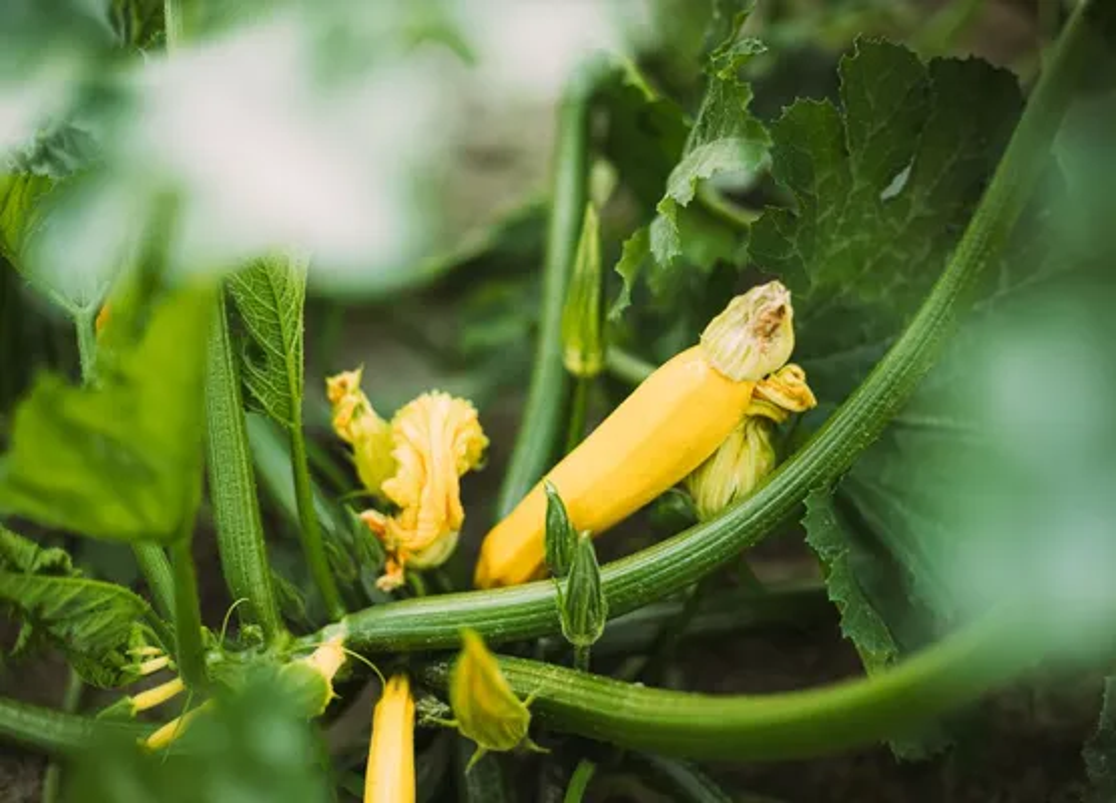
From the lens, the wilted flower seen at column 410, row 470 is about 906 millimeters away.
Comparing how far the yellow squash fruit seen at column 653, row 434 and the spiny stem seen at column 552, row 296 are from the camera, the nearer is the yellow squash fruit.
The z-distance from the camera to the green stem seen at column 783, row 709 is 746 millimeters.
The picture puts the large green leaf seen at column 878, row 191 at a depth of 947 millimeters.
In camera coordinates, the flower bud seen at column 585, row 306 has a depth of 968 millimeters.
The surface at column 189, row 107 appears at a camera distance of 958 millimeters.
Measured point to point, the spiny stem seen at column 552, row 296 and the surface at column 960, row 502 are 236 millimeters apart.
